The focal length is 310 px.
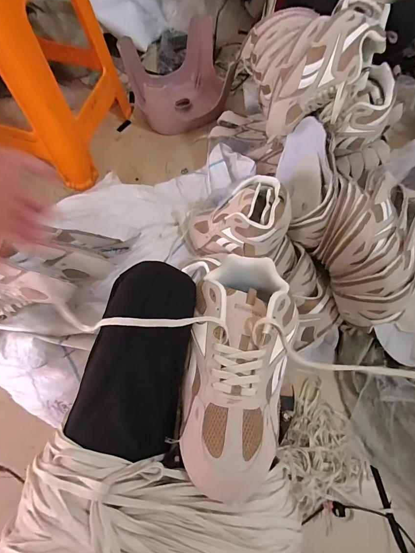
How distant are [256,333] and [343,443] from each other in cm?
48.4

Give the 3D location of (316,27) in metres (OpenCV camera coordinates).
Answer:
(0.199, -0.452, 0.572)

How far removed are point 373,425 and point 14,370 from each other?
751 millimetres

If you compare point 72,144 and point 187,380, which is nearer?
point 187,380

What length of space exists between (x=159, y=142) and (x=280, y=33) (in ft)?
1.559

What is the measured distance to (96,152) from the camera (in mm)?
981

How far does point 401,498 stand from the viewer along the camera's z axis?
2.040 ft

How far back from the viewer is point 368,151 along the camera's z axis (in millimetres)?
739

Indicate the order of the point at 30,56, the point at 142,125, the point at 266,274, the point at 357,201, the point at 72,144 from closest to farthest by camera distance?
1. the point at 266,274
2. the point at 357,201
3. the point at 30,56
4. the point at 72,144
5. the point at 142,125

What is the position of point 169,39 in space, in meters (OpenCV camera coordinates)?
(-0.132, -0.836, 1.121)

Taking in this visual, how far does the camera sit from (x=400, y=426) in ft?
2.021

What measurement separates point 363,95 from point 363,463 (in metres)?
0.777

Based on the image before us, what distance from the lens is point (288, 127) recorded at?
26.99 inches

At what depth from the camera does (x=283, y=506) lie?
31.9 cm

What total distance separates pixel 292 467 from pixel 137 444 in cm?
40.8

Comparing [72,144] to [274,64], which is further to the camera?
[72,144]

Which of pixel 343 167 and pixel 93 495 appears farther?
pixel 343 167

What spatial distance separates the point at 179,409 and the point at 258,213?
1.392ft

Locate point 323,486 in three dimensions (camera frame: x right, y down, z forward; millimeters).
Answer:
(238, 428, 605)

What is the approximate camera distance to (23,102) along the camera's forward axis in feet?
2.303

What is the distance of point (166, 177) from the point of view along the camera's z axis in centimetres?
92.9

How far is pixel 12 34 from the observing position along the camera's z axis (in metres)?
0.610

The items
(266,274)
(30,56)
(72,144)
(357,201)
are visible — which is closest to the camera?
(266,274)
